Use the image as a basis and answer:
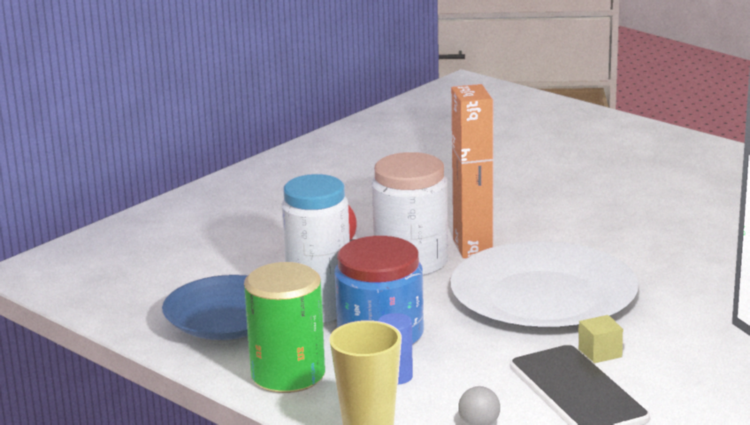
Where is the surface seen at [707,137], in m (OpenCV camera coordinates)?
(0.442, -0.099, 2.113)

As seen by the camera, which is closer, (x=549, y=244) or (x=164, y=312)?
(x=164, y=312)

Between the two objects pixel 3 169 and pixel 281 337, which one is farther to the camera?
pixel 3 169

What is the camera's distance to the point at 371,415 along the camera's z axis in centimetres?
143.6

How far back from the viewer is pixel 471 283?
5.646ft

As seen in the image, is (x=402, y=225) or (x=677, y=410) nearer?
(x=677, y=410)

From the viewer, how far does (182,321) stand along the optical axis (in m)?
1.670

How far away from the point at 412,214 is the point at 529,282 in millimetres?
148

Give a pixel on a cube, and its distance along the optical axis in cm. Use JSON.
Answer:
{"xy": [600, 338], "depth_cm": 157.2}

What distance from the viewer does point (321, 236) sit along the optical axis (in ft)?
5.330

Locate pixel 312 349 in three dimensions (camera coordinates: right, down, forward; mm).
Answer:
(-60, 132, 1537)

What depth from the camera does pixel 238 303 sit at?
5.617ft

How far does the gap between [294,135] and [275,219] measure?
33.5 cm

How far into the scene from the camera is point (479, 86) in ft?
5.802

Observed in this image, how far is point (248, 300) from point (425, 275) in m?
0.305

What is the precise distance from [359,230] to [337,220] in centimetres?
25.7

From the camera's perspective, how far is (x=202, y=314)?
1693mm

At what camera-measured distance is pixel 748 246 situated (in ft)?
4.536

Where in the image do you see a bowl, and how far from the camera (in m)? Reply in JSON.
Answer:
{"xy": [210, 307], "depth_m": 1.706}
